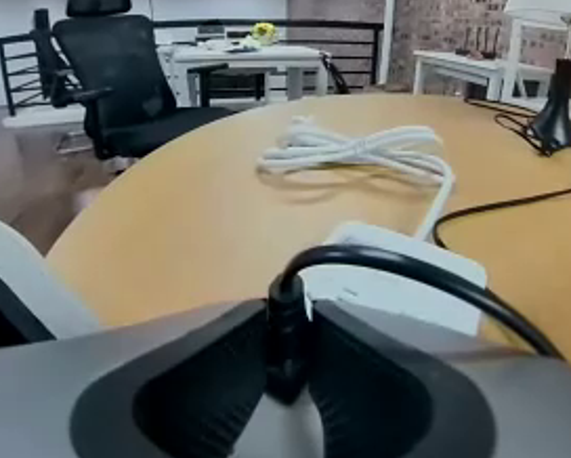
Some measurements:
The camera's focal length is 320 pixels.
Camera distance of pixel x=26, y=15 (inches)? 123.6 inches
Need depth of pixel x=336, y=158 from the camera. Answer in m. 0.298 meters
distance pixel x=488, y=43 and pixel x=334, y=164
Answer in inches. 89.1 inches
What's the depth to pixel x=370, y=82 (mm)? 2999 millimeters
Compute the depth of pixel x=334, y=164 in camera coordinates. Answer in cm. 32.0 centimeters
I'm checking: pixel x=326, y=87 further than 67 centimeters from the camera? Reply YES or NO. YES
